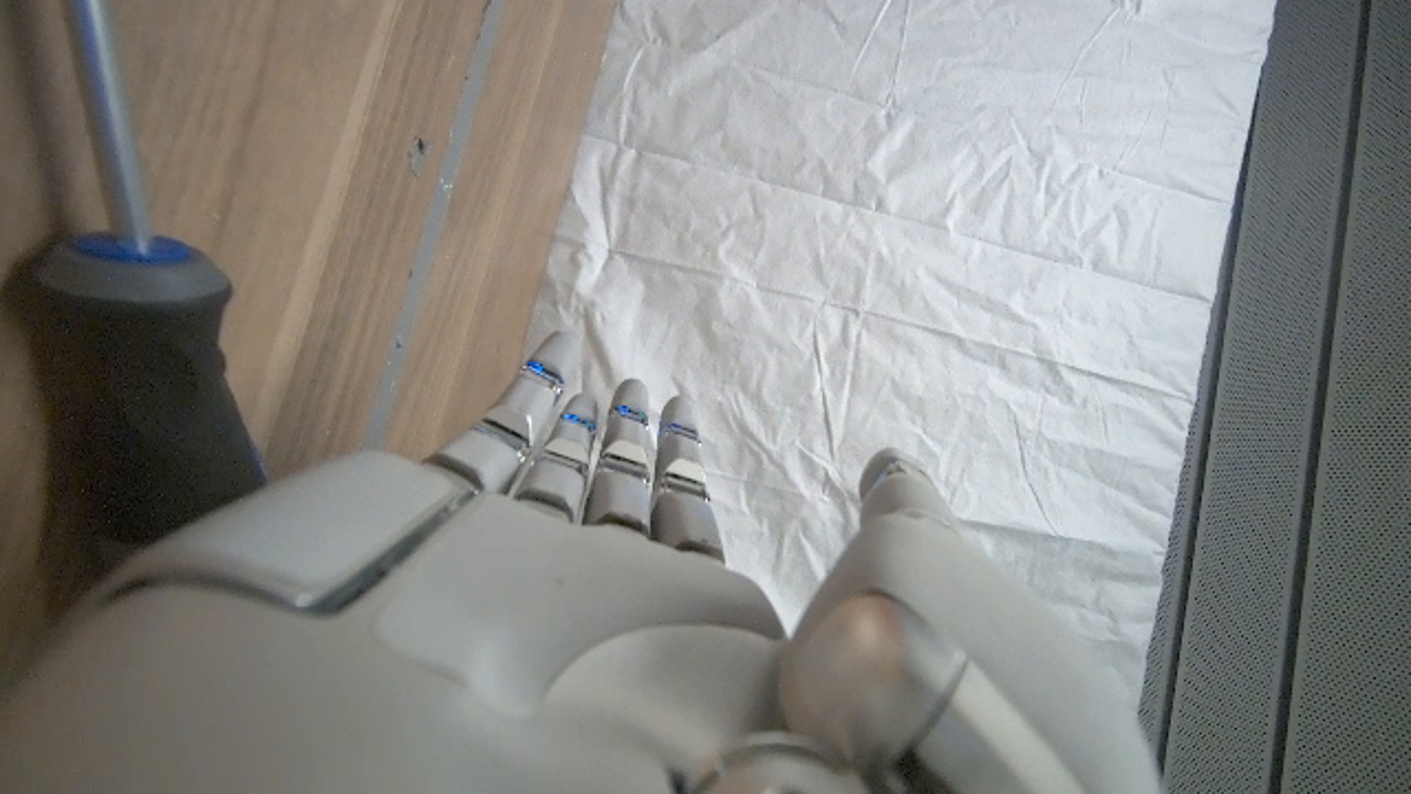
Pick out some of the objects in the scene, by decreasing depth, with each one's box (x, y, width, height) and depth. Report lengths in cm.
1. white cloth: [529, 0, 745, 704], 59.8 cm
2. black screwdriver: [35, 0, 232, 543], 10.0 cm

